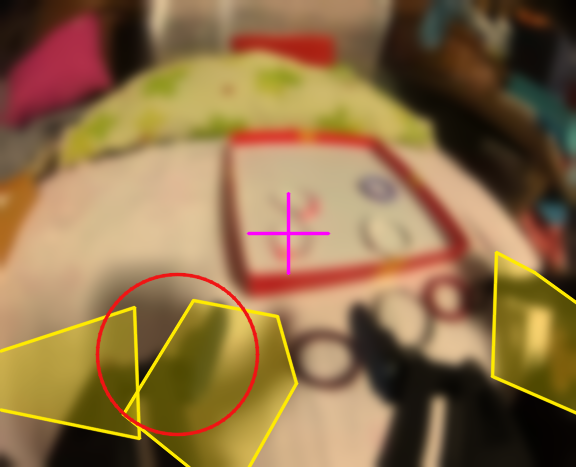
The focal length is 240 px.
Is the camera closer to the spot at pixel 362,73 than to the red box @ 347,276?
no
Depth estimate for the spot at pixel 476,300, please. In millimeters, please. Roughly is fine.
202 mm
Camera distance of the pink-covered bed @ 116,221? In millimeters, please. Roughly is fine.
218 mm
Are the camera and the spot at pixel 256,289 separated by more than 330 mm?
no
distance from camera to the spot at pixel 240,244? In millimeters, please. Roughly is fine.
206 mm
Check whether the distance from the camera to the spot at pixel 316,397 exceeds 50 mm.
yes
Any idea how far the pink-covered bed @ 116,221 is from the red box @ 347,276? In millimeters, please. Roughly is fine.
256 mm
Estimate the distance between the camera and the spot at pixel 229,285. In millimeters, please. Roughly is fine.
188 mm
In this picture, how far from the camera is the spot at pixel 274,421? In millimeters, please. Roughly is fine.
120 mm
